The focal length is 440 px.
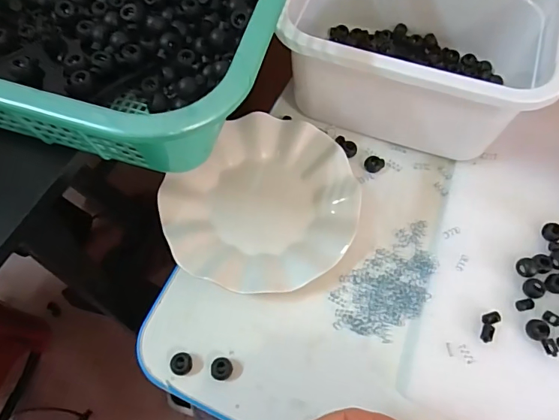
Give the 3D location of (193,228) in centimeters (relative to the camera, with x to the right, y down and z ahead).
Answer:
(-8.0, 1.8, 40.6)

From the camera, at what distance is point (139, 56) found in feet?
1.128

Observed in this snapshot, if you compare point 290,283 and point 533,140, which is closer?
point 290,283

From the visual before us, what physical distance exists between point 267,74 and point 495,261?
312 millimetres

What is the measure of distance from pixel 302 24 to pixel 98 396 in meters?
0.818

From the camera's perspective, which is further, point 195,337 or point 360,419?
point 195,337

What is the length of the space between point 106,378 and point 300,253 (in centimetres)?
70.4

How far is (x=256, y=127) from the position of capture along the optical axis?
45.4 cm

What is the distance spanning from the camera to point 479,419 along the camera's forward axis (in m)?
0.351

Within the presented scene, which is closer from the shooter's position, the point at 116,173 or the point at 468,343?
the point at 468,343

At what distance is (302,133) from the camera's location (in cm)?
45.1

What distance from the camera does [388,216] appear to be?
43.4 cm

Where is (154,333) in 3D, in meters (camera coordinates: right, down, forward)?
(-0.106, 0.106, 0.371)

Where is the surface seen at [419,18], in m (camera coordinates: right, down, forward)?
(0.162, -0.222, 0.509)

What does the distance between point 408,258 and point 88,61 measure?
12.58 inches

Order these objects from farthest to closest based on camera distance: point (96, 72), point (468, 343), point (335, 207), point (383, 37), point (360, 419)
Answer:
point (383, 37) > point (335, 207) > point (468, 343) > point (96, 72) > point (360, 419)

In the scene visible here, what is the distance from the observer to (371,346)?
37.4 centimetres

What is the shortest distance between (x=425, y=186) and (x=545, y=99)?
0.446 feet

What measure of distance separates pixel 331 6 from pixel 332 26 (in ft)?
0.077

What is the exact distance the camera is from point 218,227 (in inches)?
16.31

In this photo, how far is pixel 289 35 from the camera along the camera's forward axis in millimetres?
370

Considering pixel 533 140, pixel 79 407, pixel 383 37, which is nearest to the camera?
pixel 533 140

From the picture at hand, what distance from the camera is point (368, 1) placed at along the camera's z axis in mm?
510
